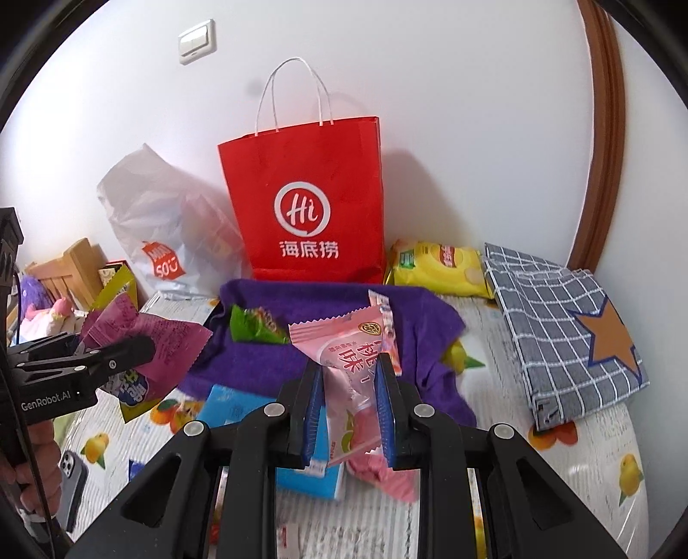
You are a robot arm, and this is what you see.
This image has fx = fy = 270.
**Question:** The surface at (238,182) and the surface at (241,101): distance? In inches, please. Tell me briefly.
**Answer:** Straight line: 7.5 inches.

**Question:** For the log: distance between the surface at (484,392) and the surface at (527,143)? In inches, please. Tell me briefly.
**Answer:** ~17.0 inches

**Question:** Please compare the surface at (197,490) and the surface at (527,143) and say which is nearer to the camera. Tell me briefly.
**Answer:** The surface at (197,490), I think.

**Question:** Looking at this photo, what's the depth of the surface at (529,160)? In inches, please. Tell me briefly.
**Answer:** It's about 14.3 inches away.

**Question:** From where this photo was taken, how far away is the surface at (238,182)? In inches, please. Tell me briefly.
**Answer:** It's about 13.3 inches away.

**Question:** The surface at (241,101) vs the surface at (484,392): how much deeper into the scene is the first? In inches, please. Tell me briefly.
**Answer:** 3.3 inches, approximately.

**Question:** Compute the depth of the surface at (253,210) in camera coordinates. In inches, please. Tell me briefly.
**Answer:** The surface at (253,210) sits about 14.4 inches away.

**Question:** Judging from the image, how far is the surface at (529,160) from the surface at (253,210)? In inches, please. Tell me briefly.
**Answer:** Estimated: 19.5 inches.

